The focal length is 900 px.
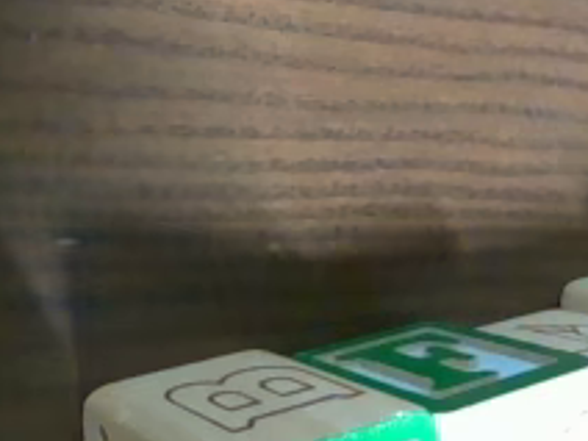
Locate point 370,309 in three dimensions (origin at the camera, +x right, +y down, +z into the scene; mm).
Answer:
(11, 14, 140)

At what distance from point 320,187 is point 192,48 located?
2.8 centimetres

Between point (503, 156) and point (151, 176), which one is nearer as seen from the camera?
point (151, 176)

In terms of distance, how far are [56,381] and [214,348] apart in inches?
0.93

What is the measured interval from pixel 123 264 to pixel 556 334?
0.216ft

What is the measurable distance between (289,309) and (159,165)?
1.18 inches

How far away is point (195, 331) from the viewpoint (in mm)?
120

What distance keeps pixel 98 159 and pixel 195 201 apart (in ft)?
0.05

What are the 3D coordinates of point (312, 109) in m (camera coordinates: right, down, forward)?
(0.002, -0.015, 0.129)

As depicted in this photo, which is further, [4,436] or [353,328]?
[353,328]

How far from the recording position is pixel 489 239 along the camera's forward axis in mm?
155

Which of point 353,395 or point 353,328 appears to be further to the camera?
point 353,328

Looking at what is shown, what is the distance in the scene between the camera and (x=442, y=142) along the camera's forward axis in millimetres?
146

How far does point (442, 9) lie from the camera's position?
143mm

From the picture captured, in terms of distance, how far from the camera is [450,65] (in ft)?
0.48

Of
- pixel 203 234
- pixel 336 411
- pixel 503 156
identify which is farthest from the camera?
pixel 503 156

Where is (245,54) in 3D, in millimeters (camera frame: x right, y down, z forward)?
(-7, -22, 122)

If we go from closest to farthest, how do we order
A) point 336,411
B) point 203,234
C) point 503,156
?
point 336,411, point 203,234, point 503,156

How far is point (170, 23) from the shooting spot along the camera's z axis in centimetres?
11.4

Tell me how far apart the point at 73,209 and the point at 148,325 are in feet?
0.06

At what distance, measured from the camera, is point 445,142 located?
0.481ft

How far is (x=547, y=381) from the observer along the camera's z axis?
0.11 metres

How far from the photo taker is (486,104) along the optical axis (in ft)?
0.50
